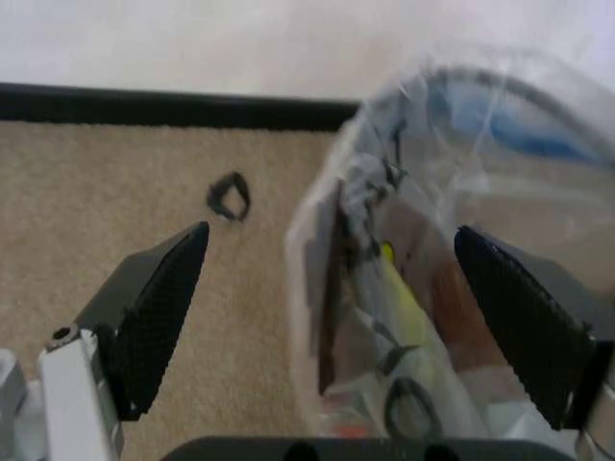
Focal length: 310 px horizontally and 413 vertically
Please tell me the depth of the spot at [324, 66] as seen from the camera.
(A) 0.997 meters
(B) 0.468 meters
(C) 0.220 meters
B
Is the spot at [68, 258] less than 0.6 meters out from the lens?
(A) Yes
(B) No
A
